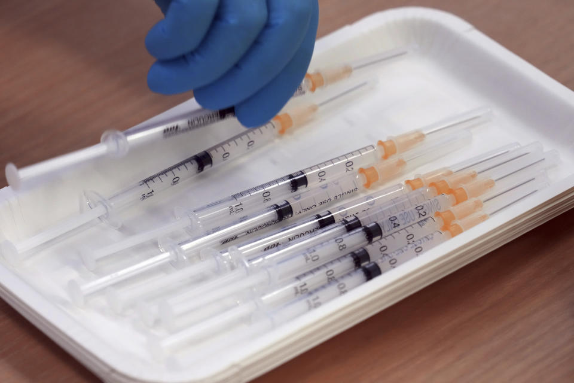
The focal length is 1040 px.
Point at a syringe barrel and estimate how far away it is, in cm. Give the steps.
Pixel: (286, 186)
Edges: (198, 218), (375, 152)
Size in the image = √((375 - 198)² + (218 - 152)²) = 189 px
Real size ≈ 6.7 cm
Distance from the camera = focal length × real size / size in the image = 1040 × 6.7 / 189 = 36.9 cm
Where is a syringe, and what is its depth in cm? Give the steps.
Pixel: (317, 224)
Edges: (111, 302), (536, 146)
Size in the image = √((536 - 111)² + (302 - 146)²) = 453 px
Real size ≈ 15.4 cm
Distance from the camera = focal length × real size / size in the image = 1040 × 15.4 / 453 = 35.4 cm
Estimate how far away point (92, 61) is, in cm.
44.0
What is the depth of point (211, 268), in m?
0.34
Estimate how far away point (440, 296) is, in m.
0.35
